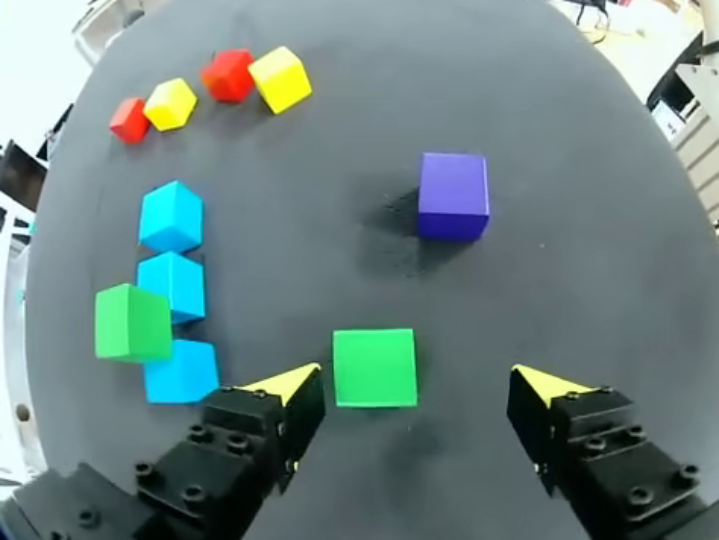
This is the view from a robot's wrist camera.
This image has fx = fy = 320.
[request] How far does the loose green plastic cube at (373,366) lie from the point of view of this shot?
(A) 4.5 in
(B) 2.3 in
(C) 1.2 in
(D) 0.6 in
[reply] (A)
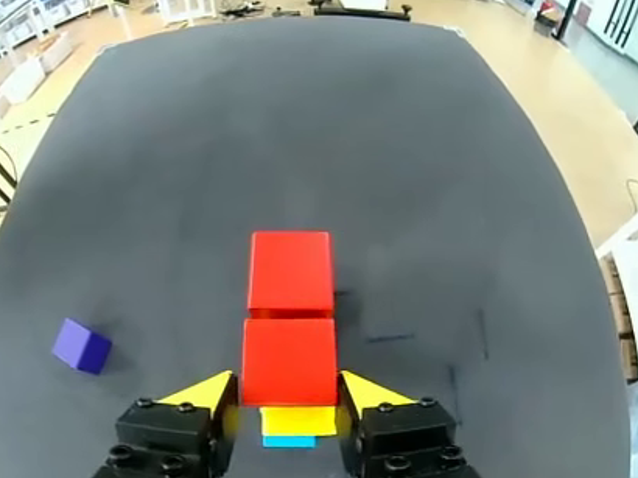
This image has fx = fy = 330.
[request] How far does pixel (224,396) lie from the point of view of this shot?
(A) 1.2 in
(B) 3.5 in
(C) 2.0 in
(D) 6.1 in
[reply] (B)
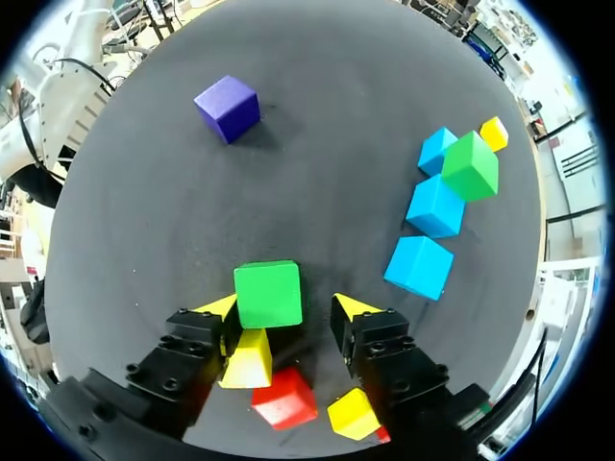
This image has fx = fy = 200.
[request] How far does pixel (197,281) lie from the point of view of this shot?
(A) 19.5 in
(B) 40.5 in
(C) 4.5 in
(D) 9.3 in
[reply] (C)
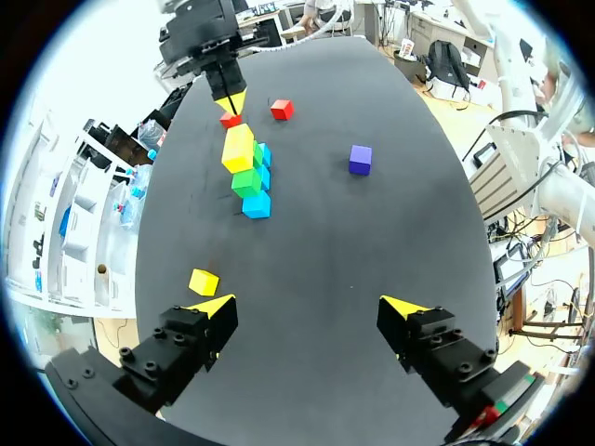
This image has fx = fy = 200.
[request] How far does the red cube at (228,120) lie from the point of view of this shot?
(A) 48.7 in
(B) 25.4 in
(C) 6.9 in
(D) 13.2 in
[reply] (D)
